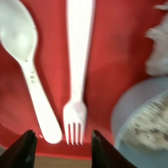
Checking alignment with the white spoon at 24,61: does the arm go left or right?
left
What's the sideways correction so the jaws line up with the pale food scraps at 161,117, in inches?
From here, 4.1 in to the right.
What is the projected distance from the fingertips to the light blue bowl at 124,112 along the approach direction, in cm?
4.8 cm forward.
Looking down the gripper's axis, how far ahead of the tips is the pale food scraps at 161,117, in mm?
Approximately 55 mm.
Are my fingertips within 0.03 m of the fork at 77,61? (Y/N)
N
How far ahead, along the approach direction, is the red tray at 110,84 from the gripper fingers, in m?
Still 0.076 m.
